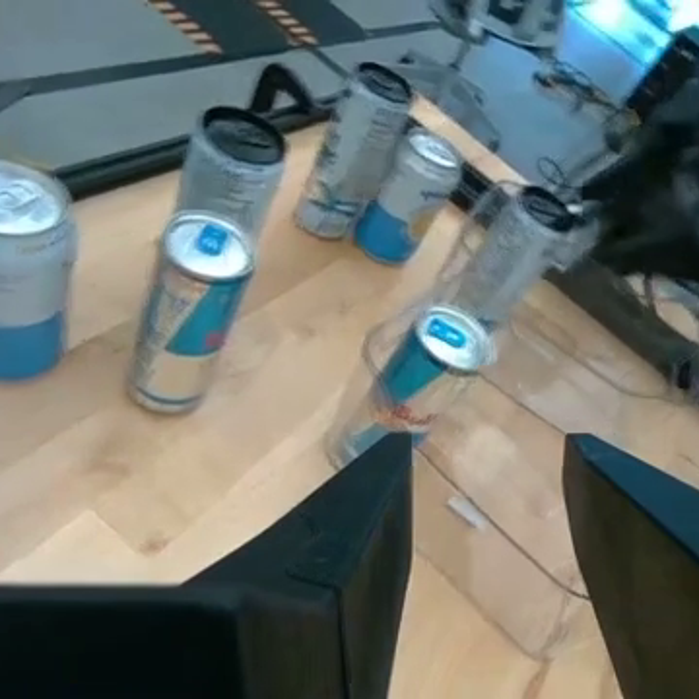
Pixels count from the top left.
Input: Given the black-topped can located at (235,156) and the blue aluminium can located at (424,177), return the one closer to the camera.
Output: the black-topped can
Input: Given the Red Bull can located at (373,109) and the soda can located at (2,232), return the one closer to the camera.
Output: the soda can
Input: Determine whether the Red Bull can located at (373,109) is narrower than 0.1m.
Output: yes
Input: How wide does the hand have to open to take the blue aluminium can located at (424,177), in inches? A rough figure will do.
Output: approximately 2in
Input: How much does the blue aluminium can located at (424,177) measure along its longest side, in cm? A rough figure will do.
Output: approximately 13cm
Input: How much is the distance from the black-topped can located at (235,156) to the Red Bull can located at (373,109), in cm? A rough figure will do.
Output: approximately 17cm
